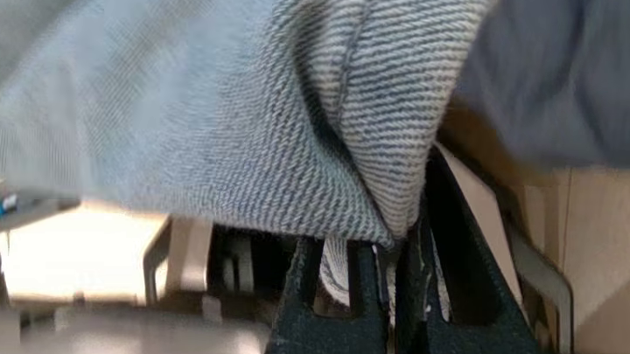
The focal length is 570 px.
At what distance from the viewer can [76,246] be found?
49.34 inches

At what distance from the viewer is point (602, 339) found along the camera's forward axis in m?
0.811

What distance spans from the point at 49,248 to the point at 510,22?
1.249 metres

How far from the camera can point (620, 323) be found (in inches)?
31.36

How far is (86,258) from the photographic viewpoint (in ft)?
4.090

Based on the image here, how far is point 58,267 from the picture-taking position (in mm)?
1293

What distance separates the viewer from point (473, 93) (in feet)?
1.117

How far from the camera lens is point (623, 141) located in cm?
37.5

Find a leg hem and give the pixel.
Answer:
[373,112]

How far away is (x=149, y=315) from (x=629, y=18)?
1.257ft

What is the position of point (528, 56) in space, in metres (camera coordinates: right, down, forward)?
(0.116, -0.066, 0.302)

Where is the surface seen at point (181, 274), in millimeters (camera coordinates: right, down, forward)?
(-191, 139, 816)

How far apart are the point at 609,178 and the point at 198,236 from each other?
576mm

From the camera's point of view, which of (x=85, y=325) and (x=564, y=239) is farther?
(x=564, y=239)

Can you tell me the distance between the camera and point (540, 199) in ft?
2.693

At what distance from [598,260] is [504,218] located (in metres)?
0.263
